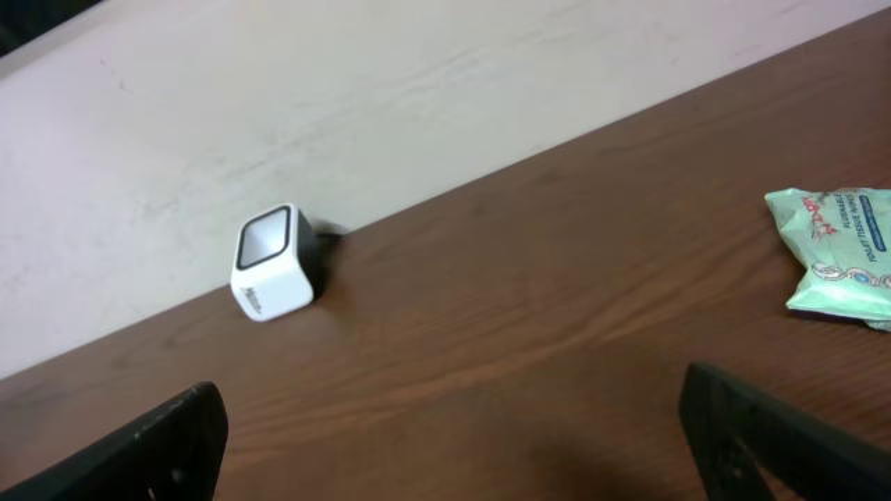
To reach the green packet located at (x=833, y=223), the hand has to go right.
The green packet located at (x=833, y=223) lies ahead of the gripper tips, along the gripper axis, by 0.186 m.
